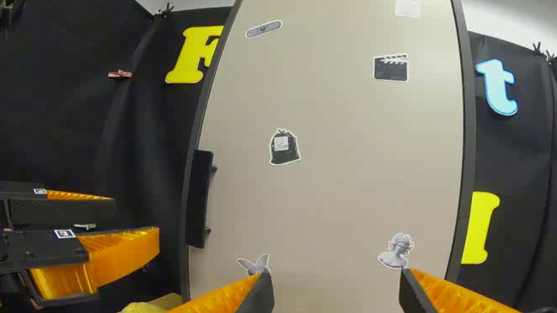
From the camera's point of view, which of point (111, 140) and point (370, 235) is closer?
point (370, 235)

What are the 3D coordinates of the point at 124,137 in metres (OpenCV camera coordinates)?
(-0.631, -0.081, 0.966)

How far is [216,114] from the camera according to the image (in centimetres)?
36.6

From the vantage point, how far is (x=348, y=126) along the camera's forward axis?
30.0 cm

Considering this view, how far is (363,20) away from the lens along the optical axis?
12.45 inches

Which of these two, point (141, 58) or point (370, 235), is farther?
point (141, 58)

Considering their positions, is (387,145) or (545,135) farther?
(545,135)

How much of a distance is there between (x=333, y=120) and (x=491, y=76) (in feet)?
2.783

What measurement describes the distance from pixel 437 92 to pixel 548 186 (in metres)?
0.838

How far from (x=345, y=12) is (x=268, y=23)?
0.387 feet

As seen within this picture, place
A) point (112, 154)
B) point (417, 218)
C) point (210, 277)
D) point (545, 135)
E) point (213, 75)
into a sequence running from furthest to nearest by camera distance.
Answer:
1. point (112, 154)
2. point (545, 135)
3. point (213, 75)
4. point (210, 277)
5. point (417, 218)

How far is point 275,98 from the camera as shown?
0.340 meters

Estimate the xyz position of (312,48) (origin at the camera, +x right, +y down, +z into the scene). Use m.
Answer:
(0.040, -0.165, 0.335)

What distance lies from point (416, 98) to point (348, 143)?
10.2 centimetres

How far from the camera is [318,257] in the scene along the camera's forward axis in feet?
0.935

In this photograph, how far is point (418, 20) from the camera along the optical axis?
0.289 meters

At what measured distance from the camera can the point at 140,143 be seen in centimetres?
95.5

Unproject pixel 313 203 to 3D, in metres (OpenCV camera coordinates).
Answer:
(0.039, 0.060, 0.298)

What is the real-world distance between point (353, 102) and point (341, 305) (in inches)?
10.87

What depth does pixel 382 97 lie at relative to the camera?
0.291m

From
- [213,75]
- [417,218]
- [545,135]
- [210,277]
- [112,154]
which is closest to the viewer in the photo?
[417,218]

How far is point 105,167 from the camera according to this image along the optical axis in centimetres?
92.5

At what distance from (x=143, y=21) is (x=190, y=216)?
1184 millimetres
